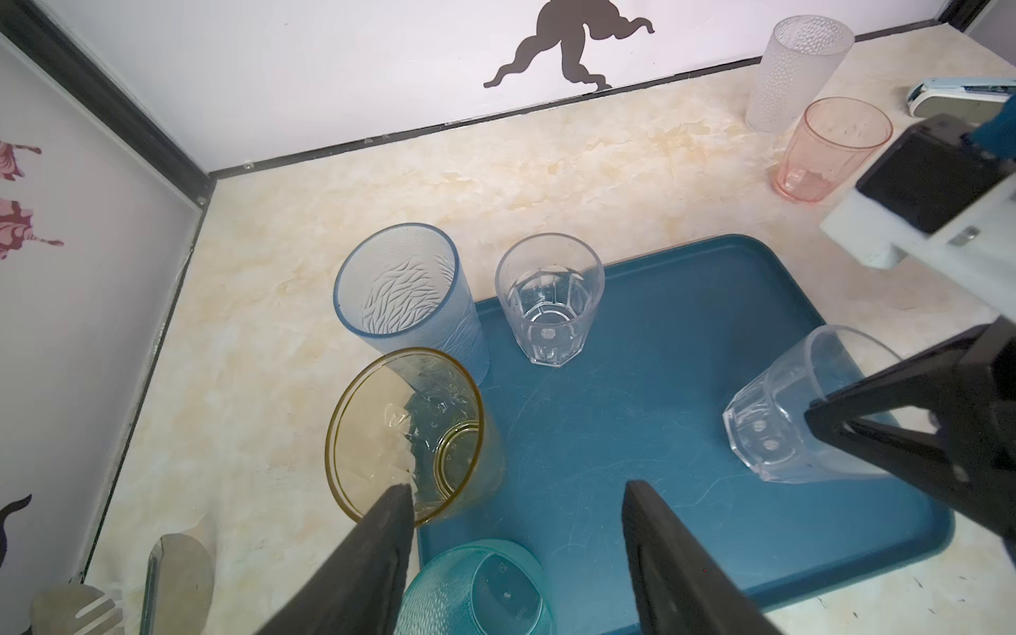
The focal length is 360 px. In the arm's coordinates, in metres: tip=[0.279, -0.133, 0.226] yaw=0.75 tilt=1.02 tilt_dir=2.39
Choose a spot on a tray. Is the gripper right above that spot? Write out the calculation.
Tray: at (704, 307)
Spot straight below the gripper: (540, 524)
Gap right in the picture ≈ 0.165 m
Gap up in the picture ≈ 0.169 m
Picture right, in the arm's axes = (cos(yaw), sin(yaw)) = (cos(0.75), sin(0.75)) = (0.732, 0.682)
Picture up, in the arm's axes = (-sin(yaw), cos(yaw)) = (-0.682, 0.732)
Move = gap right × picture right + gap up × picture up = 0.165 × (0.732, 0.682) + 0.169 × (-0.682, 0.732) = (0.006, 0.236) m
New position = tip + move = (0.279, -0.133) + (0.006, 0.236) = (0.285, 0.103) m
Length of the move = √(0.006² + 0.236²) = 0.236 m
Lined up (within 0.02 m)? 0.236 ≥ 0.02, so no
